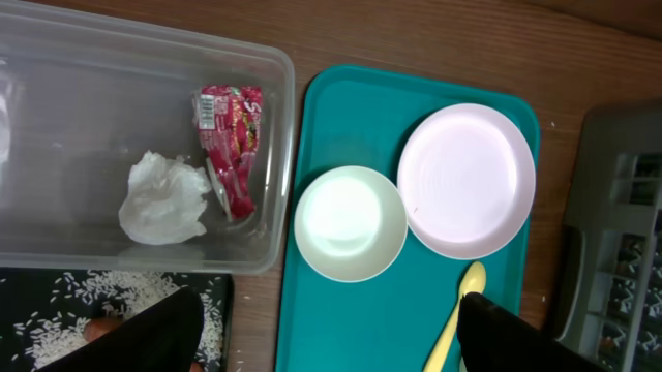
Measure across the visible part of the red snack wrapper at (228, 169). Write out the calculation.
Physical size ≈ 13.0 cm
Opposite edges: (228, 86), (228, 216)
Size in pixels = 216 − 86 = 130 px
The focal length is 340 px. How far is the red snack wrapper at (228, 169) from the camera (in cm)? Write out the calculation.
Distance = focal length × physical size ÷ size in pixels = 340 × 13.0 ÷ 130 = 34.0 cm
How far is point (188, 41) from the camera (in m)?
0.265
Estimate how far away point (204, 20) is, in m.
0.358
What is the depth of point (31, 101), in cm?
32.7
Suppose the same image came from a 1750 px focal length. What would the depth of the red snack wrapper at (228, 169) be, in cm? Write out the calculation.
Distance = focal length × physical size ÷ size in pixels = 1750 × 13.0 ÷ 130 = 175.0 cm
